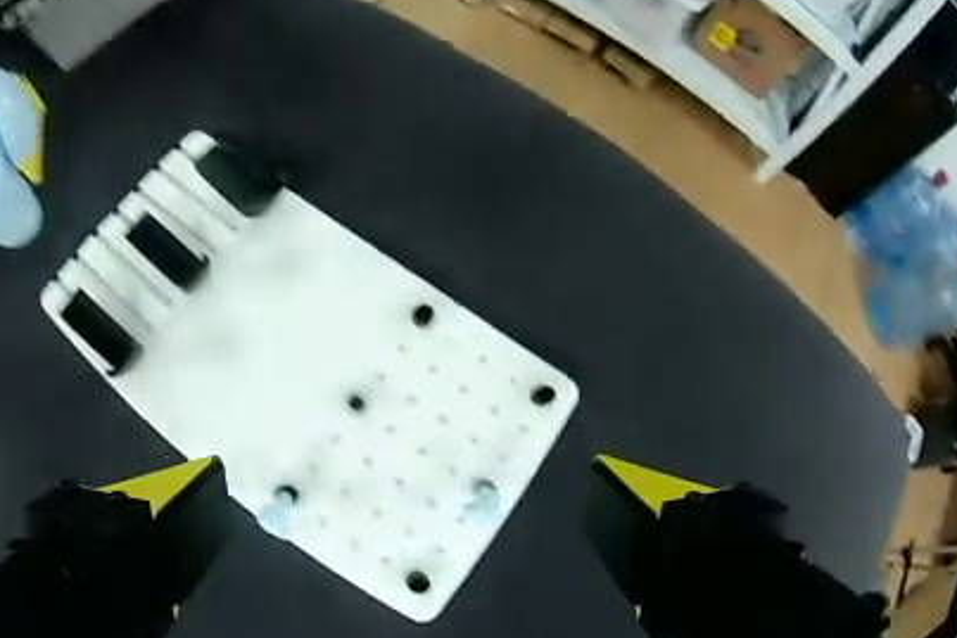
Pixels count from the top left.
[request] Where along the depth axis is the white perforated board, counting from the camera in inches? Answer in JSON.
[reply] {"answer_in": 10.0}
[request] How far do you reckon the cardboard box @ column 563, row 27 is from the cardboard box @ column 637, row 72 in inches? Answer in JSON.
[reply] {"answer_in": 11.2}
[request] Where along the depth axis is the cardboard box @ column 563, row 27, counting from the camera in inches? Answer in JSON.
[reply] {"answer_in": 57.3}
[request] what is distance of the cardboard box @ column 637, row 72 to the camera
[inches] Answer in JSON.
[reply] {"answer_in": 55.5}
